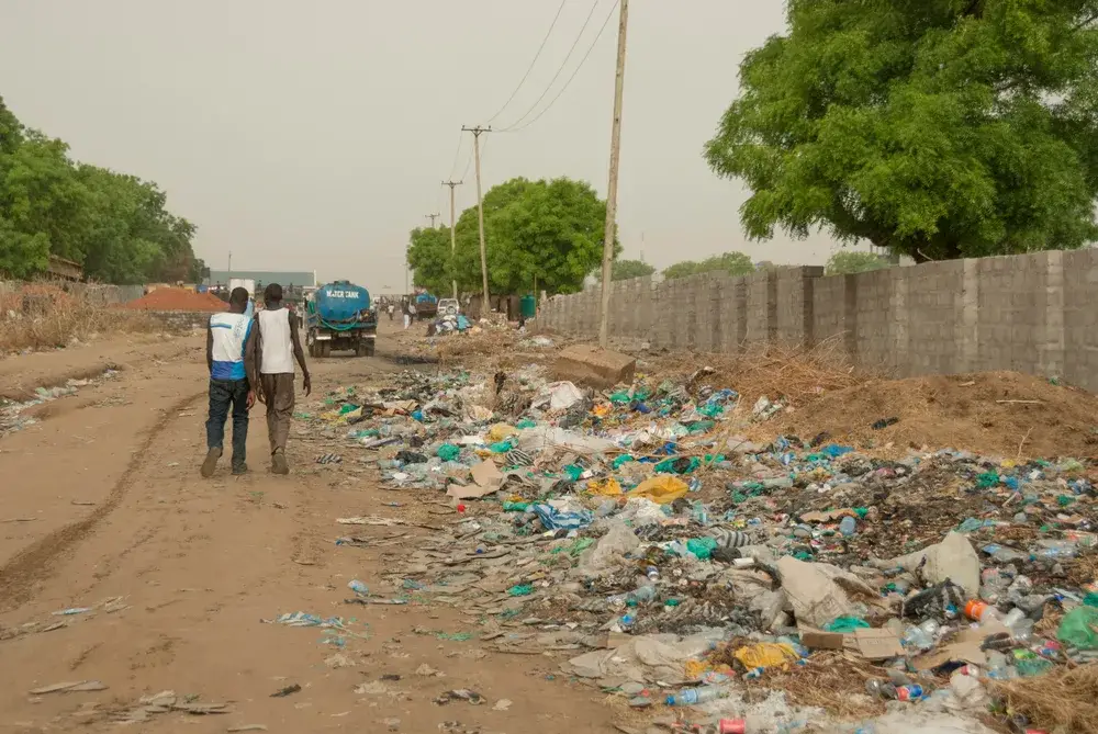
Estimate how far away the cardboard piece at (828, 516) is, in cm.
695.7
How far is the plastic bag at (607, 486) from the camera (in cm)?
885.9
